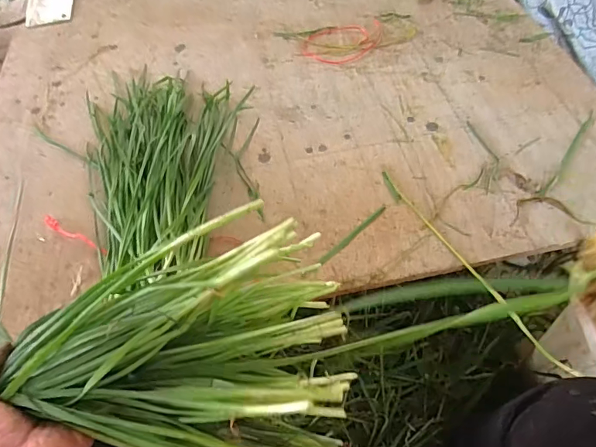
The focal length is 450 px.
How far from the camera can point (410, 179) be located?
57.2cm

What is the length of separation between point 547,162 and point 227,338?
470 mm

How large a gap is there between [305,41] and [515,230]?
0.470 metres

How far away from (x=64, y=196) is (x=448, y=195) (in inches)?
19.62

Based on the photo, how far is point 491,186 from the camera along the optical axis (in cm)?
55.4

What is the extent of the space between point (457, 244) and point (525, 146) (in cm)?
18.6

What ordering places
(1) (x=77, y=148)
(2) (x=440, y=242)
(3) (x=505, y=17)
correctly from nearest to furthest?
(2) (x=440, y=242)
(1) (x=77, y=148)
(3) (x=505, y=17)

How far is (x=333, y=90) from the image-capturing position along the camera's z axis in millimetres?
688

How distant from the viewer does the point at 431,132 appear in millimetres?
617

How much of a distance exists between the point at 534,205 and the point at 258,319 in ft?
1.251

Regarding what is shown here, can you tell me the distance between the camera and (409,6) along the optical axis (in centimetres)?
79.2

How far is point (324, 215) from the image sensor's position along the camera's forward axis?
21.78 inches

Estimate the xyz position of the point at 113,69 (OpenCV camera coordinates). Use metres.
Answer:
(-0.313, -0.262, 0.759)

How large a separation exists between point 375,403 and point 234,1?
2.457 ft

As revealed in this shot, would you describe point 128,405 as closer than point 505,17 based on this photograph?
Yes

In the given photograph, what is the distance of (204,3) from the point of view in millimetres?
855

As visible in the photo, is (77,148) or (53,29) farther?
(53,29)

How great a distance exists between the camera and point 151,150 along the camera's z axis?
0.597 metres

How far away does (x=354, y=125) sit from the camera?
63.8cm

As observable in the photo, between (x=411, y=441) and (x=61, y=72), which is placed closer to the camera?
(x=411, y=441)

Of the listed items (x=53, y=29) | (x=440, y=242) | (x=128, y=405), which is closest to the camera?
(x=128, y=405)

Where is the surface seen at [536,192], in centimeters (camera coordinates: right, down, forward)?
(29.1, -3.7, 54.5)

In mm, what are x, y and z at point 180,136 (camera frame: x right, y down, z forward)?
(-163, -121, 620)
